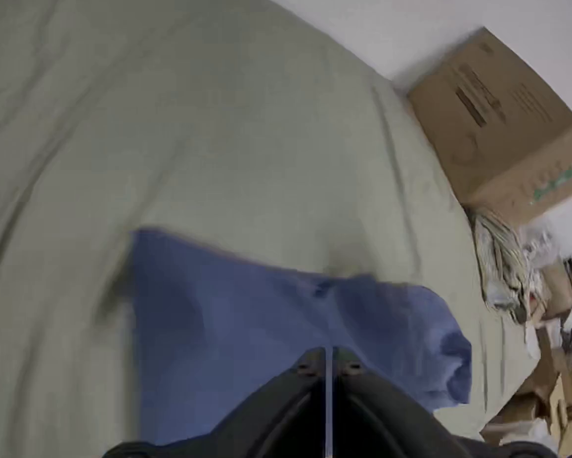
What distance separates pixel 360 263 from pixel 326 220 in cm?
6.7

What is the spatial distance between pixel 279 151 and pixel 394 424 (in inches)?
12.78

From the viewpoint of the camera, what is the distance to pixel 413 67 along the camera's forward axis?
97.0 cm

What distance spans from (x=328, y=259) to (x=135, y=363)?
0.214 meters

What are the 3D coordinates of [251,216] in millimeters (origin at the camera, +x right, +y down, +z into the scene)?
(-33, -12, 270)

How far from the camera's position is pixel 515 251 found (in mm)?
646

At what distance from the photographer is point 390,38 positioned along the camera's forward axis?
85.9cm

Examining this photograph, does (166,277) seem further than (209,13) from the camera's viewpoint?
No

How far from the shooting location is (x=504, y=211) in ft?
2.780

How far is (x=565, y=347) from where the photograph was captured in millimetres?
922

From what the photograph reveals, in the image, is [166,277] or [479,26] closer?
[166,277]

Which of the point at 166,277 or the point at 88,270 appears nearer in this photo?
the point at 88,270

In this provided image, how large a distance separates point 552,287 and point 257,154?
186.6 cm

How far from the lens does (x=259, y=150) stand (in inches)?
12.70

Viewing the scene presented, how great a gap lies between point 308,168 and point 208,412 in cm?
29.8

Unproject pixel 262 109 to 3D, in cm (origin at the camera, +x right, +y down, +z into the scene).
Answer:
(-3.6, -16.6, 37.0)

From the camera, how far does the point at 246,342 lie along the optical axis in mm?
199

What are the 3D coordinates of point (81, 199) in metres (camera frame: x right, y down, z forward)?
(-0.157, -0.023, 0.180)

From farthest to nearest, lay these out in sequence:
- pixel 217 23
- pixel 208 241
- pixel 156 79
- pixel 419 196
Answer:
1. pixel 419 196
2. pixel 217 23
3. pixel 156 79
4. pixel 208 241

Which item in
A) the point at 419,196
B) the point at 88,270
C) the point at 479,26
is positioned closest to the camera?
the point at 88,270

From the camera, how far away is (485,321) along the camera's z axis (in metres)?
0.497

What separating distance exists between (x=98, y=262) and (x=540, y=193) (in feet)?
4.017

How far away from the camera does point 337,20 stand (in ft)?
2.632
